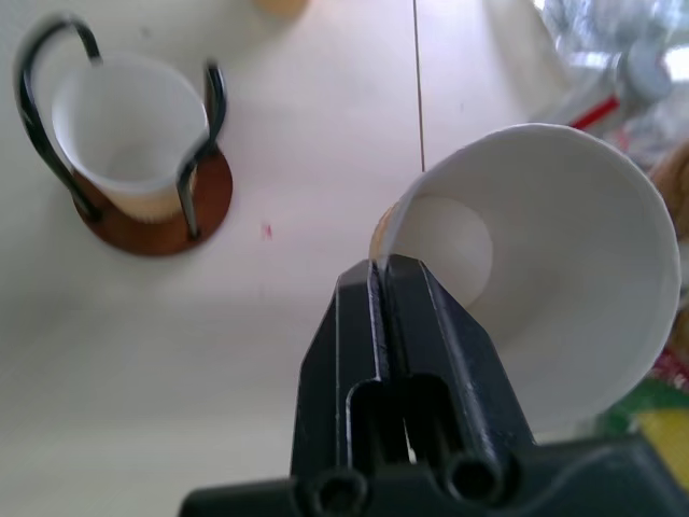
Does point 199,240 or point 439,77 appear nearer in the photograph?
point 199,240

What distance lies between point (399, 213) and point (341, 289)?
0.03 m

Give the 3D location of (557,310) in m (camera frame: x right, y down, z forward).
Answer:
(0.068, 0.016, 0.131)

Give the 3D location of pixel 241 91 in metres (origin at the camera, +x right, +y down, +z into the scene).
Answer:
(-0.079, -0.136, 0.343)

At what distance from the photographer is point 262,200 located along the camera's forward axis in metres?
0.33

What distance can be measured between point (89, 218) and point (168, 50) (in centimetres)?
14.6

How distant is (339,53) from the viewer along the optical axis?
0.39m

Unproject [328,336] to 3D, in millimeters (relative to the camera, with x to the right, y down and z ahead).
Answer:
(-2, 13, 70)

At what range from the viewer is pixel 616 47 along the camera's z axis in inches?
17.36

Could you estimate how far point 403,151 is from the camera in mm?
399

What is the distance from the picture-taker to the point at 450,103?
1.439 feet

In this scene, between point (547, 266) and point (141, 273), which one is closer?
point (547, 266)

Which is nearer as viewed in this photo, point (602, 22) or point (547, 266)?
point (547, 266)

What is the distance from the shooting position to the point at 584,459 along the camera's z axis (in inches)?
1.99

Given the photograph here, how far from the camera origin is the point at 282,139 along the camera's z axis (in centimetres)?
34.9

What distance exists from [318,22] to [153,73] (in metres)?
0.21

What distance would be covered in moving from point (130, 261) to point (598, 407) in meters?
0.27

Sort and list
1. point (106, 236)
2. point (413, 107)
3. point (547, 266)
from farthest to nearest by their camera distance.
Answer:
1. point (413, 107)
2. point (106, 236)
3. point (547, 266)

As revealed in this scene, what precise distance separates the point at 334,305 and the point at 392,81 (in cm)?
38.5

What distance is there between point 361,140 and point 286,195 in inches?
3.64

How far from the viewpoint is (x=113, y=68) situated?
0.757 feet

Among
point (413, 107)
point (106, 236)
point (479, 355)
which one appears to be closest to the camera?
point (479, 355)

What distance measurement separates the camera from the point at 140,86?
0.814ft
